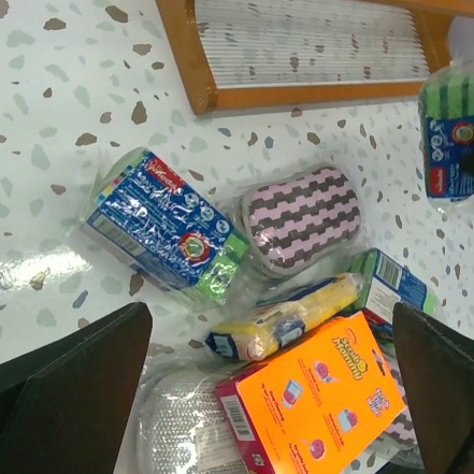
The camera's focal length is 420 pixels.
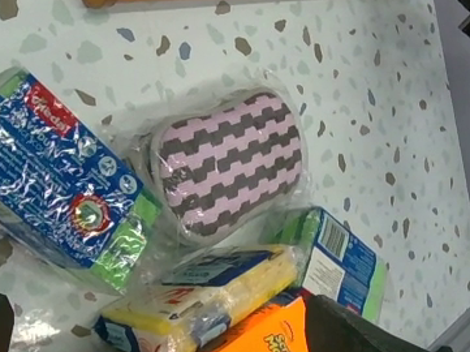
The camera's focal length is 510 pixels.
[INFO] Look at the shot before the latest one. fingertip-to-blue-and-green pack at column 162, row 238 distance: 19.3 centimetres.
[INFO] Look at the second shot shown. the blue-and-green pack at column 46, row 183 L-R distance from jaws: Left by 6.4 centimetres.
